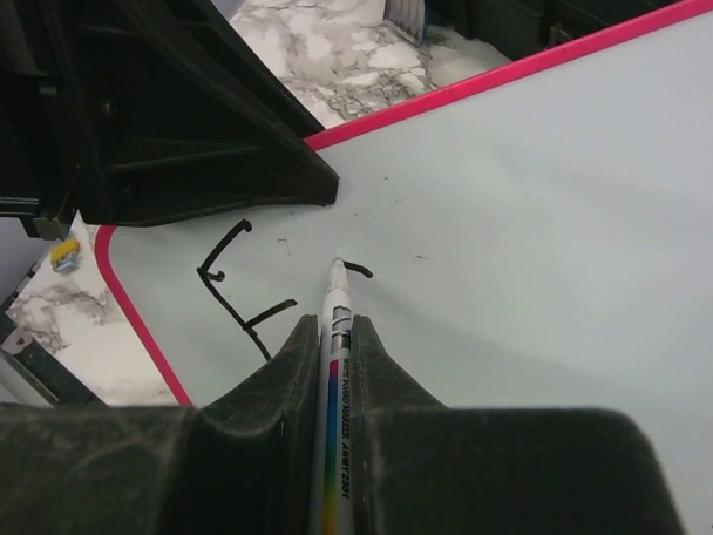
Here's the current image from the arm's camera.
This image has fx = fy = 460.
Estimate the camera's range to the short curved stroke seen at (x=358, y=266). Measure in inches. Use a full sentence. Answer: Seen from the camera, the short curved stroke seen at (x=358, y=266) lies at a depth of 7.3 inches.
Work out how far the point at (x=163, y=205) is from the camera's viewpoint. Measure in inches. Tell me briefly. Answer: The depth at the point at (x=163, y=205) is 6.2 inches.
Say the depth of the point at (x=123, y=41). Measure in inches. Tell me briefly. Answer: The point at (x=123, y=41) sits 4.6 inches from the camera.
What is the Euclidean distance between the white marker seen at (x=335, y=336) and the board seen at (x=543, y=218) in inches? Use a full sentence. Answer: In the real scene, the white marker seen at (x=335, y=336) and the board seen at (x=543, y=218) are separated by 3.8 inches, point to point.
